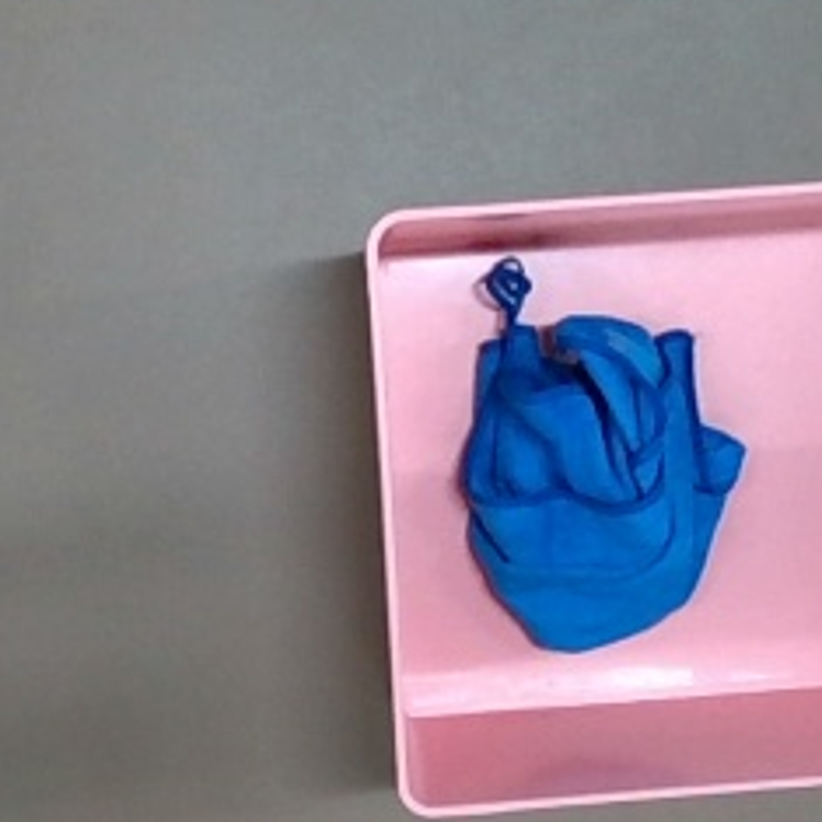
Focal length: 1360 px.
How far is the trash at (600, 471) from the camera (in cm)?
62.1
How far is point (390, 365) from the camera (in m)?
0.62
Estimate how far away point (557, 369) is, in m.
0.60
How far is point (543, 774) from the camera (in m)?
0.58
